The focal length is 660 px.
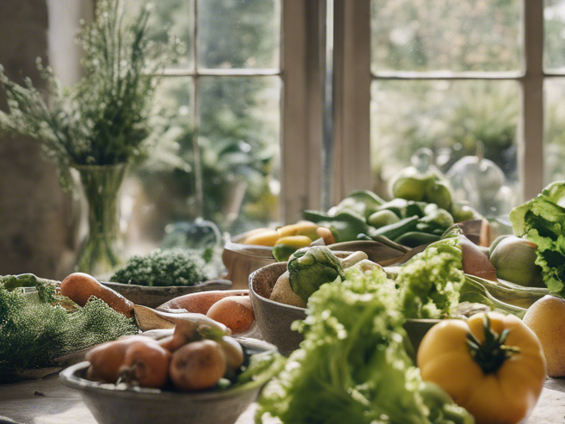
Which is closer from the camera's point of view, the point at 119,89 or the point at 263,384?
the point at 263,384

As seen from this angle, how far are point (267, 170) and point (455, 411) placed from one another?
1.57 metres

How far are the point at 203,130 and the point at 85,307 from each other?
1.19 m

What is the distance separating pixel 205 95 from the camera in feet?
6.83

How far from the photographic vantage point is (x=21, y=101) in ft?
5.94

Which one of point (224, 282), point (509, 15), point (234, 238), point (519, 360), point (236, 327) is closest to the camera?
point (519, 360)

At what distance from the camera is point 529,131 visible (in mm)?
2002

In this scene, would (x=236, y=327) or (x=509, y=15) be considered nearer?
(x=236, y=327)

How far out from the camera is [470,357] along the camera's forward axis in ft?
2.27

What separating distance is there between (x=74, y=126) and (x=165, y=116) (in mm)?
264

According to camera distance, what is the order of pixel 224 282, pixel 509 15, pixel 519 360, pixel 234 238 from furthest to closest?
pixel 509 15 > pixel 234 238 > pixel 224 282 > pixel 519 360

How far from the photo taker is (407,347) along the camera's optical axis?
2.42 feet

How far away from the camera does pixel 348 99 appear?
2.04 m

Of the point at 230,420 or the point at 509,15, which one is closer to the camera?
the point at 230,420

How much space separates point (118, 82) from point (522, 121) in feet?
3.96

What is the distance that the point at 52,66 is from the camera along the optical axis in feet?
6.37

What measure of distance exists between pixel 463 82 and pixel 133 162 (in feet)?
3.37

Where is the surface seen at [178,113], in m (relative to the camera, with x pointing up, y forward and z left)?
(0.30, 2.08, 0.32)

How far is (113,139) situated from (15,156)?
0.36m

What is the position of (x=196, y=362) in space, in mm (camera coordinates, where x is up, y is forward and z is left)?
(-147, 657, 83)

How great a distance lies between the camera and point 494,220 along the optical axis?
1.73m

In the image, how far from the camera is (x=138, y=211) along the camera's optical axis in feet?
6.99

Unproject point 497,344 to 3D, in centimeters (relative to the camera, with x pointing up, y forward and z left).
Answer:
(-14, 70, -23)
